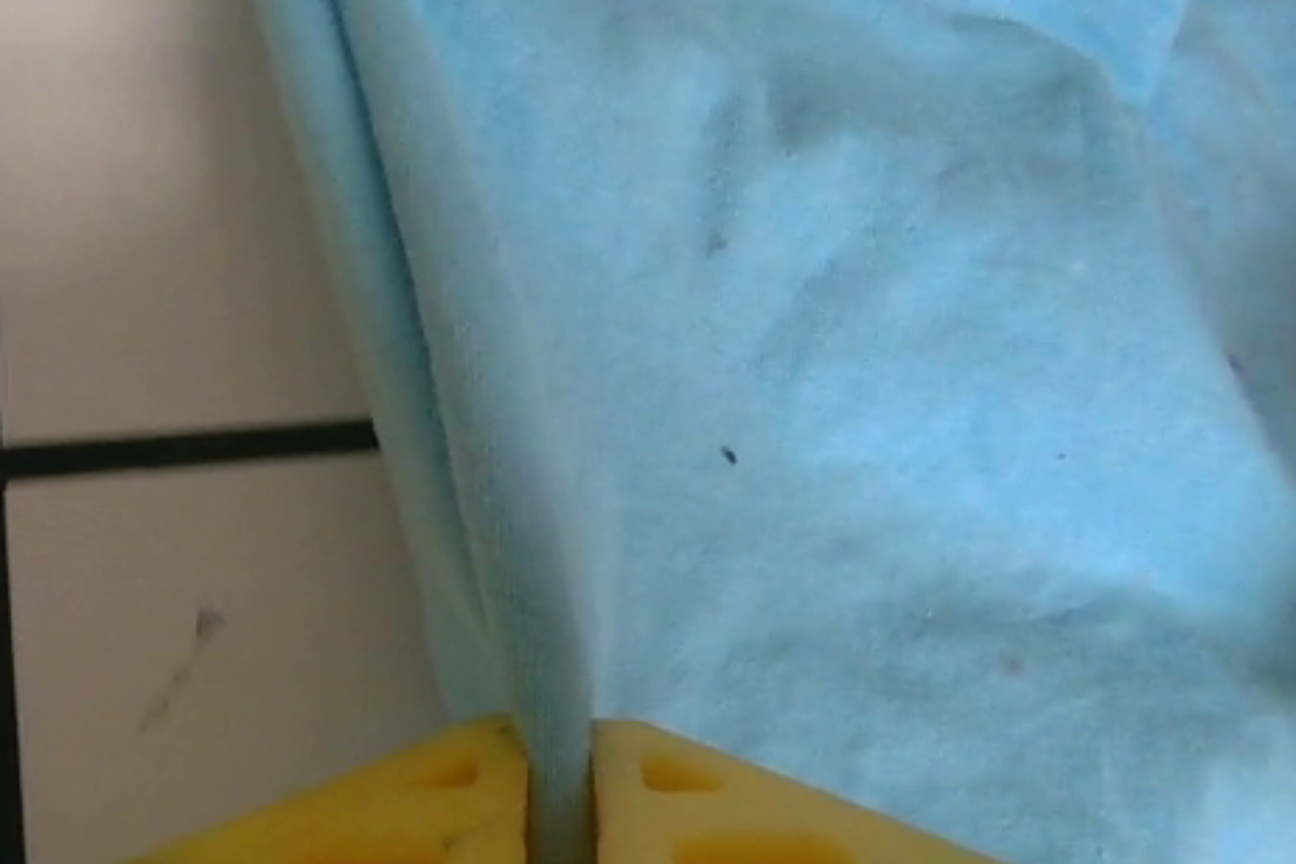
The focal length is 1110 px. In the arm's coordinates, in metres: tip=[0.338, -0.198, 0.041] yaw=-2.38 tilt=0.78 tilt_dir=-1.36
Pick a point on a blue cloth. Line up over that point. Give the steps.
Blue cloth: at (859, 116)
Where the gripper would land: (425, 725)
Offset right in the picture ≈ 0.052 m
Offset up in the picture ≈ 0.075 m
Picture right, in the arm's axes = (cos(yaw), sin(yaw)) = (cos(-2.38), sin(-2.38)) = (-0.724, -0.690)
Picture up, in the arm's axes = (-sin(yaw), cos(yaw)) = (0.690, -0.724)
Move = offset right × picture right + offset up × picture up = 0.052 × (-0.724, -0.690) + 0.075 × (0.690, -0.724) = (0.014, -0.090) m
Goal = tip + move = (0.338, -0.198) + (0.014, -0.090) = (0.352, -0.288) m
Distance to move = √(0.014² + (-0.090)²) = 0.091 m
Lined up already (within 0.02 m)? 0.091 ≥ 0.02, so no
